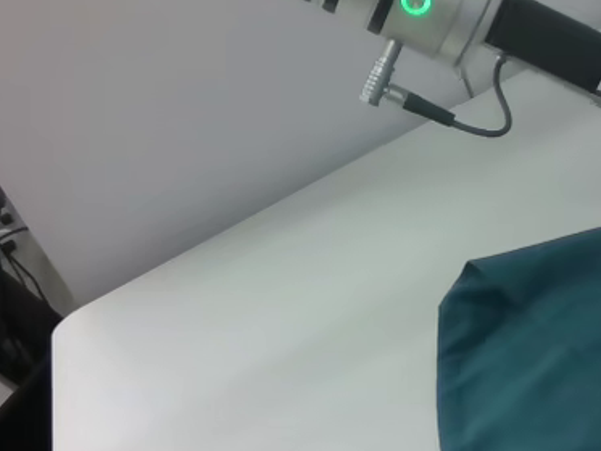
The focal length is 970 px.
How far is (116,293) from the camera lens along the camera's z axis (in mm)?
869

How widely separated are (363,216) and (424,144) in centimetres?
12.4

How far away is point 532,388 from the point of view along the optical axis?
46.8cm

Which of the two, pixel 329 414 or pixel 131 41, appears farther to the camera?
pixel 131 41

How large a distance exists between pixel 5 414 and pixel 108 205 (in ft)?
0.650

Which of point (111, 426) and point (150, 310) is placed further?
point (150, 310)

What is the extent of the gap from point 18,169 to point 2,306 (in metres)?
1.041

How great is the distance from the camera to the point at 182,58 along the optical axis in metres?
0.860

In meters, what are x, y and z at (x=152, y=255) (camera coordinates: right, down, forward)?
(-0.136, 0.028, 0.917)

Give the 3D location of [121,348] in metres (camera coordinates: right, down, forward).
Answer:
(-0.135, 0.094, 0.757)

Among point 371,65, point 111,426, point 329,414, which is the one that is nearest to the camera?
point 329,414

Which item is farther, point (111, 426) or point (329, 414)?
point (111, 426)

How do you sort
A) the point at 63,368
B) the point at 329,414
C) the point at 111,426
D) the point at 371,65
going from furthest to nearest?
the point at 371,65
the point at 63,368
the point at 111,426
the point at 329,414

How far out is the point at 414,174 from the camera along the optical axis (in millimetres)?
813

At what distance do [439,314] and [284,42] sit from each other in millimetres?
399

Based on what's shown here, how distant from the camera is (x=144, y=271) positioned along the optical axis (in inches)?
36.28

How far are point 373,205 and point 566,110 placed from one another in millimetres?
174

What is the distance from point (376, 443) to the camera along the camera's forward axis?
499 mm

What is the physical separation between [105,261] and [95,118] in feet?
0.440

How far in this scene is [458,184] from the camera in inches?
29.58

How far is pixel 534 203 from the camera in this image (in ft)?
2.160

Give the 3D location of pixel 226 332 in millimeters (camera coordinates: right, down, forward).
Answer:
(-53, 77, 702)

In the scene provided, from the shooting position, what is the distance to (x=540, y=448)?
425mm
